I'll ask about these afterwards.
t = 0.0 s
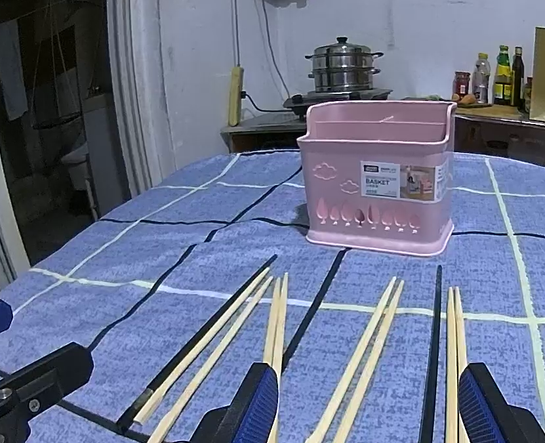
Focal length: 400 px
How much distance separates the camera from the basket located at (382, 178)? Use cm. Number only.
36.1

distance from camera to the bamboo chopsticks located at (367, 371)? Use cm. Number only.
23.2

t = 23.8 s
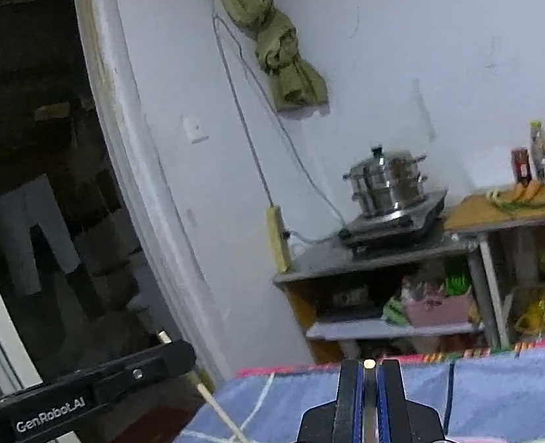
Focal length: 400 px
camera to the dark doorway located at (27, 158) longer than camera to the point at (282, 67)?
Yes.

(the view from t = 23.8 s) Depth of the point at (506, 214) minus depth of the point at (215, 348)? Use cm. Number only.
-33.9

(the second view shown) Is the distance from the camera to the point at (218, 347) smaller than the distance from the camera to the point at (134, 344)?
Yes.

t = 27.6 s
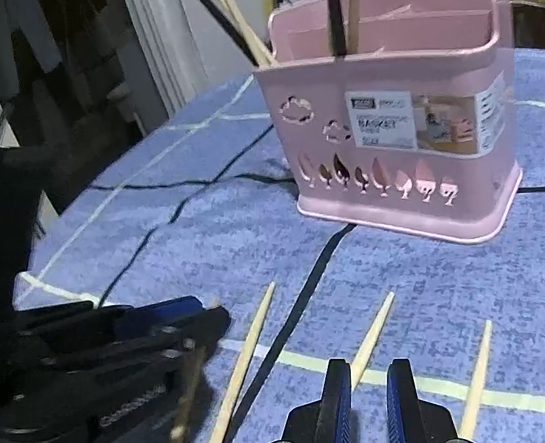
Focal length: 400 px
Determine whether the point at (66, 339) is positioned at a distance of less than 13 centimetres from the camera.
No.

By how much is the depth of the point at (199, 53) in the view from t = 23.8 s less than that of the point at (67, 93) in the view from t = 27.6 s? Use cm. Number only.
167.1

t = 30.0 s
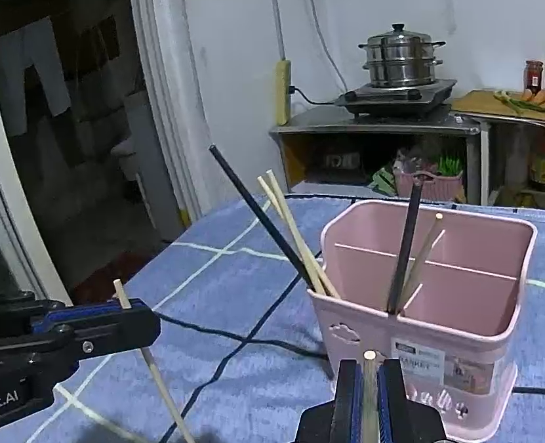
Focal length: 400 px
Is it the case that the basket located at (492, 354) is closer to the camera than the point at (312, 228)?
Yes.

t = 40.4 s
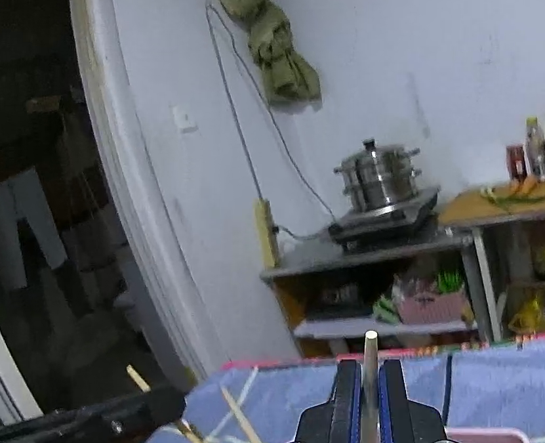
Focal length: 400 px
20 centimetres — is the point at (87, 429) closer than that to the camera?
Yes.

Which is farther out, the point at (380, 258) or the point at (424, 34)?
point at (424, 34)

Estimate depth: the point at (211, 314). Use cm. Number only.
125.0

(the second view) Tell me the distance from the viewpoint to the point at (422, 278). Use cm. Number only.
119.5

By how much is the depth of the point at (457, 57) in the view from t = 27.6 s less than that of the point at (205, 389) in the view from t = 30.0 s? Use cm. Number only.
20.3

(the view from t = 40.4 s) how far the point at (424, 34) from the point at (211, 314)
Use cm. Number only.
124.1

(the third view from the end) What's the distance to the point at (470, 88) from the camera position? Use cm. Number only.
16.1

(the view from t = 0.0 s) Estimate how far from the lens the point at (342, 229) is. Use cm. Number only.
40.6

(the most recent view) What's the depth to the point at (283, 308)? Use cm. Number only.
145.3

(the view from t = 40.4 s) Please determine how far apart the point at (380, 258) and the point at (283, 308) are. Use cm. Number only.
47.3

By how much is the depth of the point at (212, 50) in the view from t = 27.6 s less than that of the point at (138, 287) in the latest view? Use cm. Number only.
69.1

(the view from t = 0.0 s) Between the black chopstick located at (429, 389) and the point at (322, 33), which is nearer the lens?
black chopstick located at (429, 389)

